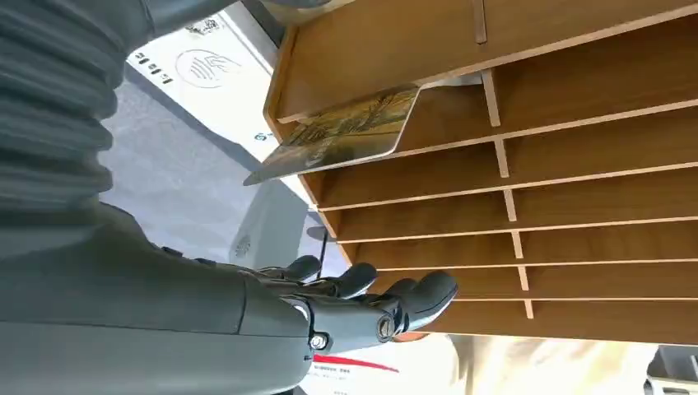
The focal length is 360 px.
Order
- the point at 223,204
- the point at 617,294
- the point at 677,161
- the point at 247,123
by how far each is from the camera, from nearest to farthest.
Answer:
the point at 677,161, the point at 617,294, the point at 247,123, the point at 223,204

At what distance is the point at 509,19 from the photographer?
0.125 meters

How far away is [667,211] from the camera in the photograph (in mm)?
142

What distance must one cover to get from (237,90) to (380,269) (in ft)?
0.448

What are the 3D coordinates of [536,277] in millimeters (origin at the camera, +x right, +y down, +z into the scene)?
(103, 43, 196)

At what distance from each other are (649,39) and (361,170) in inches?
5.15

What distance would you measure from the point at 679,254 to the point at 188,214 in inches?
104.27

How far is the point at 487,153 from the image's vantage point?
0.166 m

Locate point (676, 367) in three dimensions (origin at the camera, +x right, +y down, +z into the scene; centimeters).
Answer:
(177.8, 91.3, 192.7)

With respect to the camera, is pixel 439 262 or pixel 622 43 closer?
pixel 622 43

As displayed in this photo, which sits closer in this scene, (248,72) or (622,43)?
(622,43)

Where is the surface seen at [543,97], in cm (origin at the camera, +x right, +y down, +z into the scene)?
(7.6, -4.0, 13.9)

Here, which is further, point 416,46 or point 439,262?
point 439,262

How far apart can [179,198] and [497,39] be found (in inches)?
94.90

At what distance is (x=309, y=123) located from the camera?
0.503 ft

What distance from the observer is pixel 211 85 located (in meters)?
0.208

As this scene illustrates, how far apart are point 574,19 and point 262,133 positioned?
0.630ft

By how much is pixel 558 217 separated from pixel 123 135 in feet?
6.381

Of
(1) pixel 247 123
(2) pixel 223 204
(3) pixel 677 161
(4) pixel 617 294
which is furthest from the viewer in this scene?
(2) pixel 223 204

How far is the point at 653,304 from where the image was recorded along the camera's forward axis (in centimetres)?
18.8

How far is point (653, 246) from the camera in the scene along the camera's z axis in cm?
16.0

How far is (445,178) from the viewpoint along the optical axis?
0.169 m

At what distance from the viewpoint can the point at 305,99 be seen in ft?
0.541
